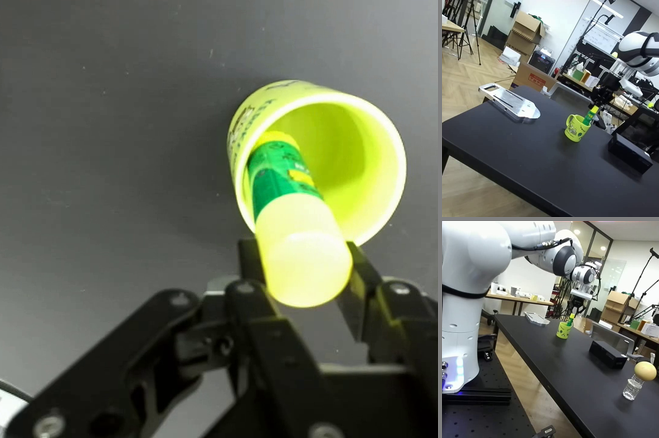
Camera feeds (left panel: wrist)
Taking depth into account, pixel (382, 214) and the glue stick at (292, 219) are 78 mm apart.
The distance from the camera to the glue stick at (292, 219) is 153 mm.
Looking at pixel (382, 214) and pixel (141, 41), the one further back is pixel (141, 41).
